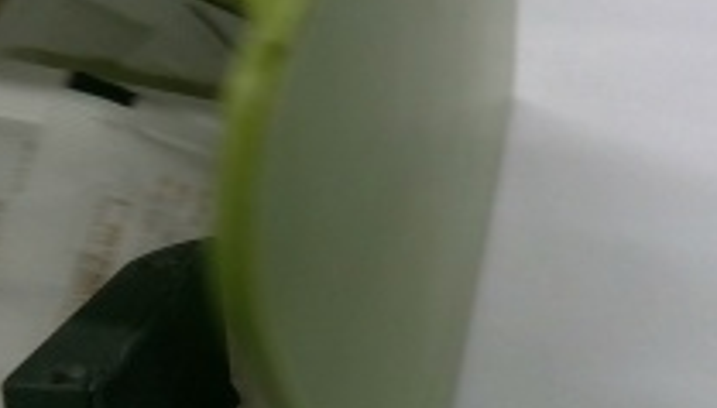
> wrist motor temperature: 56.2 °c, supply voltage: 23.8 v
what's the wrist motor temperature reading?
the wrist motor is at 56.2 °c.
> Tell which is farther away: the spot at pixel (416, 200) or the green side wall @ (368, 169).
The spot at pixel (416, 200)
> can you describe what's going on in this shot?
it's a blurry close-up of a curved, pale green surface with a brighter rim, next to a plain whitish area. a dark, angular part pokes in at the lower left, and behind it there's something pale with faint brownish markings.
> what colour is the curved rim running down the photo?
yellowish green
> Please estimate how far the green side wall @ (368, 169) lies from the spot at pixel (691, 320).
About 12.5 centimeters
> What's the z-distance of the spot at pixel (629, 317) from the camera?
About 16.6 centimeters
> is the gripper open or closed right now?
can't tell from this view
